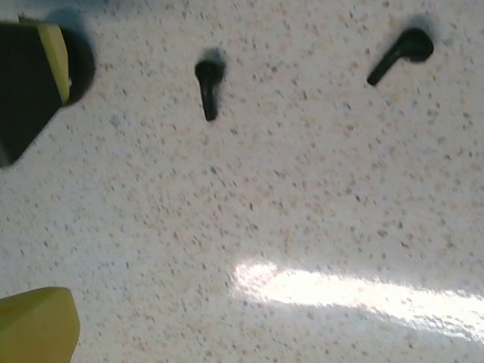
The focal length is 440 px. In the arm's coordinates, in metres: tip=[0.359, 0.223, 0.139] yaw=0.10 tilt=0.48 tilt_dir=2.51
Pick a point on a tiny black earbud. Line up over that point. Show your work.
Tiny black earbud: at (413, 45)
Going straight down, the gripper lands at: (383, 181)
Error right in the picture: about 0.014 m
Error up in the picture: about 0.062 m
Picture right, in the arm's axes = (cos(yaw), sin(yaw)) = (cos(0.10), sin(0.10)) = (0.995, 0.100)
Picture up, in the arm's axes = (-sin(yaw), cos(yaw)) = (-0.100, 0.995)
Move = error right * picture right + error up * picture up = 0.014 * (0.995, 0.100) + 0.062 * (-0.100, 0.995) = (0.008, 0.063) m
Target = tip + move = (0.359, 0.223) + (0.008, 0.063) = (0.367, 0.286) m
Length of the move = sqrt(0.008^2 + 0.063^2) = 0.064 m
Lined up before the move (within 0.02 m)? 0.064 >= 0.02, so no
